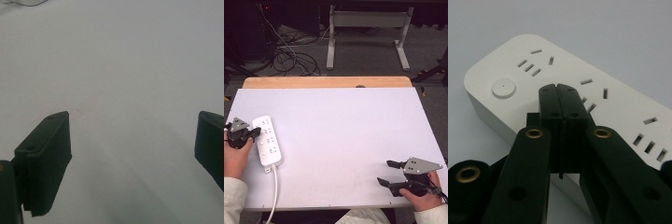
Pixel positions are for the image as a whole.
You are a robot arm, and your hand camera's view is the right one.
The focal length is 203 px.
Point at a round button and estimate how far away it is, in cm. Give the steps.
Position in the image: (504, 86)
Endpoints: (492, 88), (515, 88)
Apparent span = 515 - 492 = 23 px
Real span ≈ 1.4 cm
Distance from the camera = focal length * real span / apparent span = 203 * 1.4 / 23 = 12.4 cm
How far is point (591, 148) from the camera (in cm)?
7.1
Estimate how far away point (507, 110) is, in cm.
11.5
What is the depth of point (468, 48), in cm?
18.9
